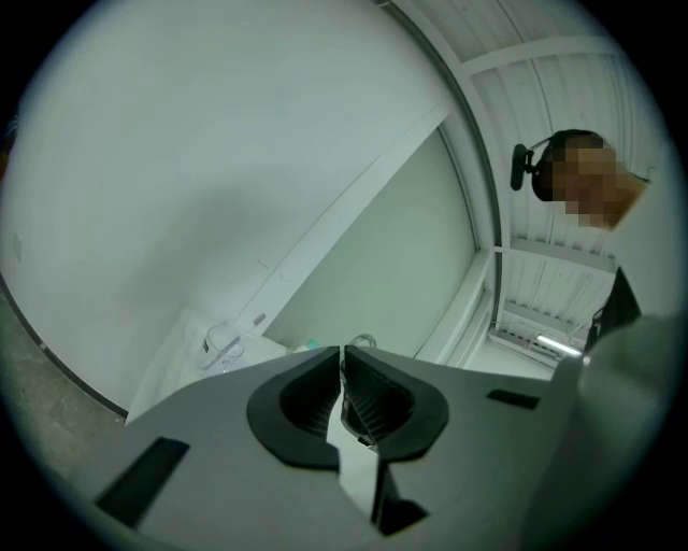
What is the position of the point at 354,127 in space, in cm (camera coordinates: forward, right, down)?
(44.1, 3.7, -48.7)

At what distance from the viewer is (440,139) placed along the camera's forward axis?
2.983ft

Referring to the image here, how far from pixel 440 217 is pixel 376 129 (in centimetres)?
84.6

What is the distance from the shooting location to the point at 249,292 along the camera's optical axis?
410mm

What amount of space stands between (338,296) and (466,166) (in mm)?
1447

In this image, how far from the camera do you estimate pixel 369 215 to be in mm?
753

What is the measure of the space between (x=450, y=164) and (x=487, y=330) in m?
3.328

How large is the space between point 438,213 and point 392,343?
3.347 ft

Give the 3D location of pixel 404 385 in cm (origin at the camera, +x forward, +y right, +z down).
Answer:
(6.1, 2.7, 5.1)

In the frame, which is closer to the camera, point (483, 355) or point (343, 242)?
point (343, 242)

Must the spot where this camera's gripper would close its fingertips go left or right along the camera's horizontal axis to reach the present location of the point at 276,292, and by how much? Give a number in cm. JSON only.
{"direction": "left", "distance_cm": 20.1}

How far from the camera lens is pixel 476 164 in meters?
0.933

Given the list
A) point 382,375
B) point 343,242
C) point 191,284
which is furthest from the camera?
point 343,242

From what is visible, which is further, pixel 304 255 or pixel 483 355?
pixel 483 355

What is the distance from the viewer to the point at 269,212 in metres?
0.391

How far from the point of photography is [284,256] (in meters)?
0.439

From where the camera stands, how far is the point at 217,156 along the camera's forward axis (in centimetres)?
29.1

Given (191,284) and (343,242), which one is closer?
(191,284)

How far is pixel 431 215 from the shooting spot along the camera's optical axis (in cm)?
100.9

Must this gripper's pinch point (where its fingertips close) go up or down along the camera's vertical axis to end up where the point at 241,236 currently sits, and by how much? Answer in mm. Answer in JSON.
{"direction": "up", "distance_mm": 144}

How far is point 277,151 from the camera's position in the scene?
0.360 meters

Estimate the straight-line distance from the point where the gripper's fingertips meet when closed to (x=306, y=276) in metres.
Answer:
0.395

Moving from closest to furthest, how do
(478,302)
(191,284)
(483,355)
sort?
(191,284) < (478,302) < (483,355)

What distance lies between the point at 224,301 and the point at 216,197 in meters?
0.271

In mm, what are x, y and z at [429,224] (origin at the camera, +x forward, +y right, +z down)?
(1015, 590, -324)

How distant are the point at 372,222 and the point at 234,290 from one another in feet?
2.131

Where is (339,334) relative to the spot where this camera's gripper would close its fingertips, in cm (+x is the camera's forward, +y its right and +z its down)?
(72.7, -3.0, 28.2)
